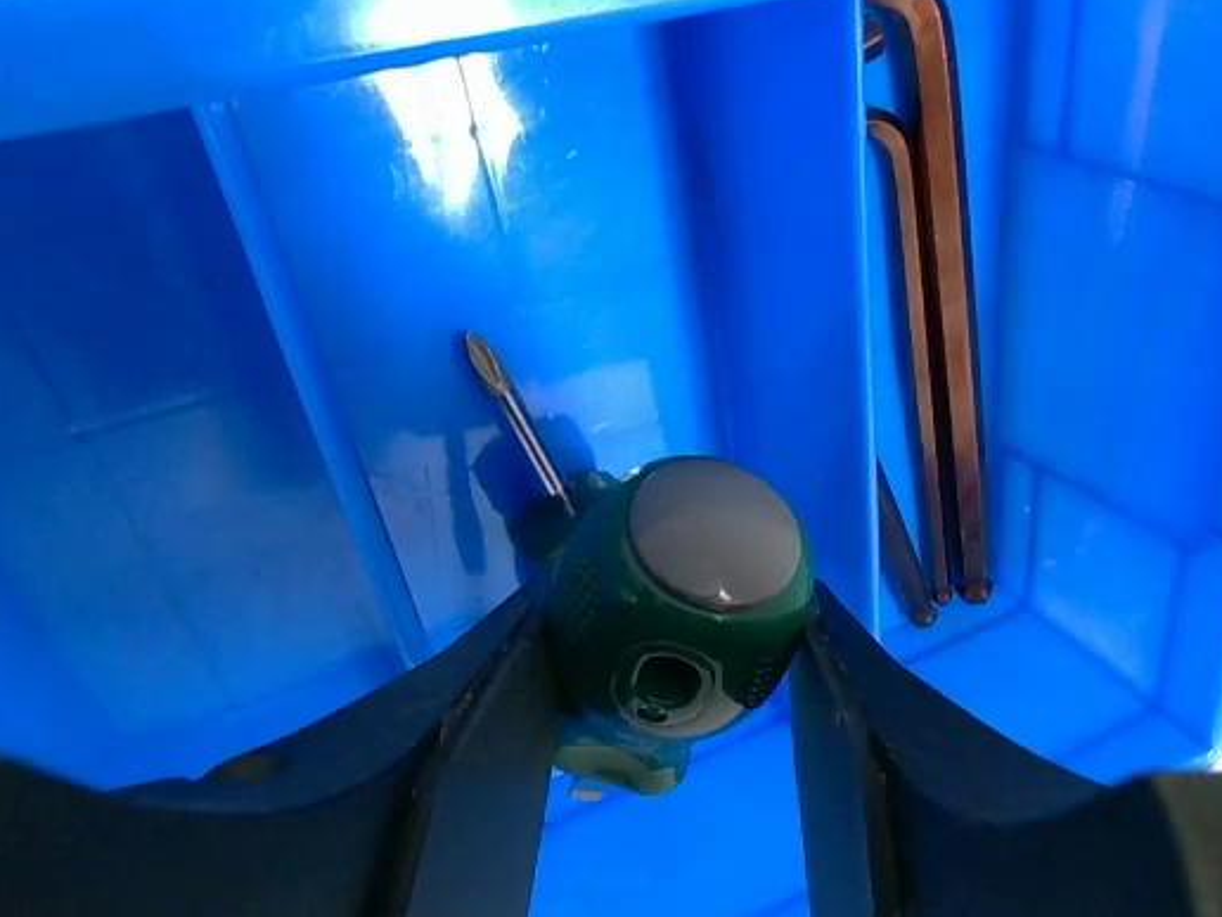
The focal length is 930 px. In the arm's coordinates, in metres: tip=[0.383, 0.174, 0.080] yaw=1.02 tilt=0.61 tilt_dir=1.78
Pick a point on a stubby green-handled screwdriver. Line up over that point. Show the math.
Stubby green-handled screwdriver: at (695, 539)
Where the gripper would land: (676, 598)
Gap right in the picture: about -0.006 m, after correcting for the viewing angle (in raw pixels, the point is right of the landing spot)
Gap up in the picture: about 0.022 m
Picture right, in the arm's axes = (cos(yaw), sin(yaw)) = (cos(1.02), sin(1.02)) = (0.523, 0.852)
Picture up, in the arm's axes = (-sin(yaw), cos(yaw)) = (-0.852, 0.523)
Move = gap right * picture right + gap up * picture up = -0.006 * (0.523, 0.852) + 0.022 * (-0.852, 0.523) = (-0.022, 0.006) m
Goal = tip + move = (0.383, 0.174) + (-0.022, 0.006) = (0.361, 0.180) m
Distance to move = sqrt((-0.022)^2 + 0.006^2) = 0.023 m
Lined up before the move (within 0.02 m)? 0.023 >= 0.02, so no
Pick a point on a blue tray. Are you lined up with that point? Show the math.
Blue tray: at (316, 55)
Where the gripper would land: (676, 598)
Gap right in the picture: about -0.042 m
Gap up in the picture: about 0.080 m
Picture right, in the arm's axes = (cos(yaw), sin(yaw)) = (cos(1.02), sin(1.02)) = (0.523, 0.852)
Picture up, in the arm's axes = (-sin(yaw), cos(yaw)) = (-0.852, 0.523)
Move = gap right * picture right + gap up * picture up = -0.042 * (0.523, 0.852) + 0.080 * (-0.852, 0.523) = (-0.090, 0.006) m
Goal = tip + move = (0.383, 0.174) + (-0.090, 0.006) = (0.293, 0.180) m
Distance to move = sqrt((-0.090)^2 + 0.006^2) = 0.090 m
Lined up (within 0.02 m)? 0.090 >= 0.02, so no
